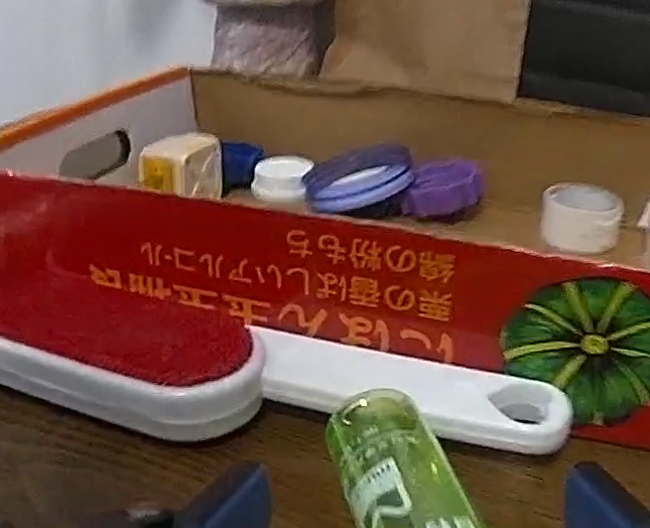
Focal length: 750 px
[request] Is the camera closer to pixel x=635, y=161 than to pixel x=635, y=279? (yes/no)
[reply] no
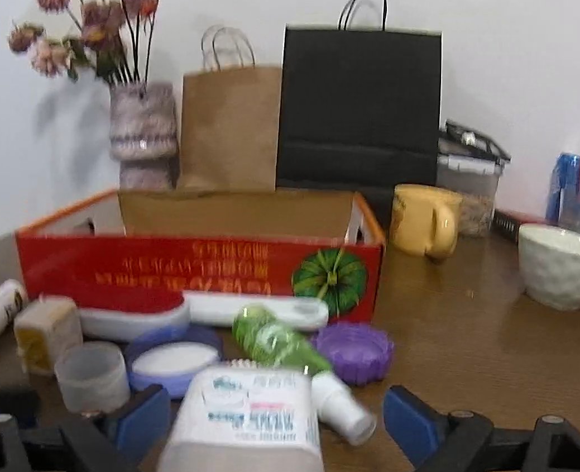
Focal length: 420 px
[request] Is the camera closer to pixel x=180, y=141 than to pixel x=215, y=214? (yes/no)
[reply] no
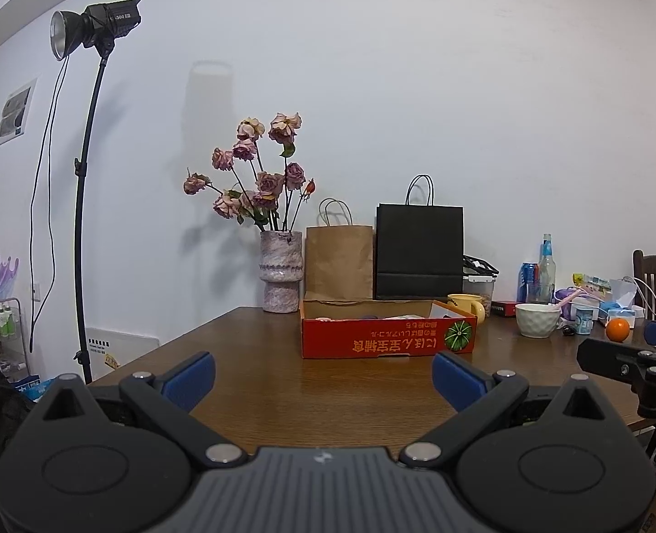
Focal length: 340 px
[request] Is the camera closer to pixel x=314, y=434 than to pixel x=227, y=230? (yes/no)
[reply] yes
